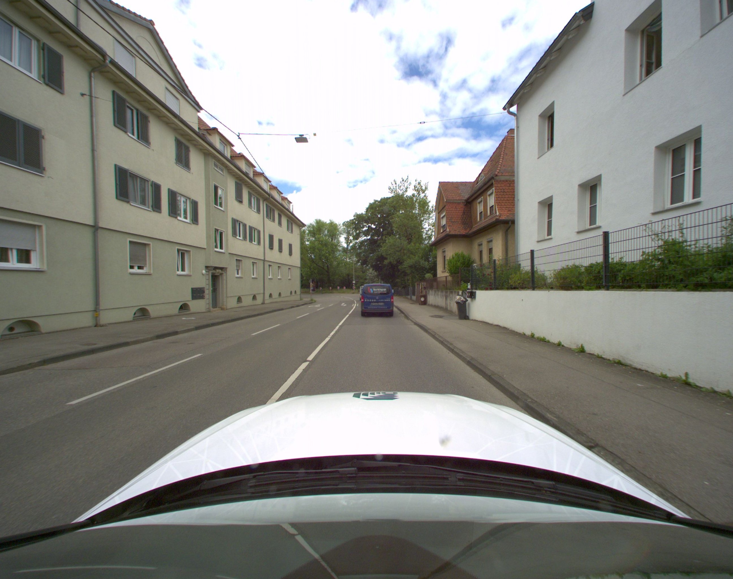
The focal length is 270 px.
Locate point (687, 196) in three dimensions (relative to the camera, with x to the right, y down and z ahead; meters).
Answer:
(6.07, -1.73, 5.26)

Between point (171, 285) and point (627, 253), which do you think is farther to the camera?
point (171, 285)

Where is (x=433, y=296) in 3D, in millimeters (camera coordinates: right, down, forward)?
(4552, 611, 20171)

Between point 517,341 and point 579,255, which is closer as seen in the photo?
point 517,341

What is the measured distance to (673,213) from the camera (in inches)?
207

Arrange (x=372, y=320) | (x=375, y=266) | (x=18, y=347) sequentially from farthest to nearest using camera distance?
(x=375, y=266)
(x=372, y=320)
(x=18, y=347)

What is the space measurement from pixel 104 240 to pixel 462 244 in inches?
762

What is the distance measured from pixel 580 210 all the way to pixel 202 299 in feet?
62.8

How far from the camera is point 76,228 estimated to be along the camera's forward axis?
31.9ft

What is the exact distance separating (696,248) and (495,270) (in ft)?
20.3

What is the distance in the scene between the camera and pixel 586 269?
21.7 feet

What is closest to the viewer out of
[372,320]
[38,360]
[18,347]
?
[38,360]

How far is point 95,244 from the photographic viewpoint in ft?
33.8

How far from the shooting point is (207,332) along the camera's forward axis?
10.5 meters

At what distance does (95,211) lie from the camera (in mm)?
10302

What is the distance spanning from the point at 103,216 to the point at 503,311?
1539cm

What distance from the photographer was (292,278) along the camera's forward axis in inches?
1435

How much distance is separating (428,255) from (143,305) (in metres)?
23.5

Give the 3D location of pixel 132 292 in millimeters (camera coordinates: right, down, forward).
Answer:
(-10527, 204, 12088)

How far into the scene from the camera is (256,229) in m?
25.0

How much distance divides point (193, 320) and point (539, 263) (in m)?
14.6

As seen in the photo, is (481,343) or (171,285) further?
(171,285)

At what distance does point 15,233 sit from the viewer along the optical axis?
8217mm
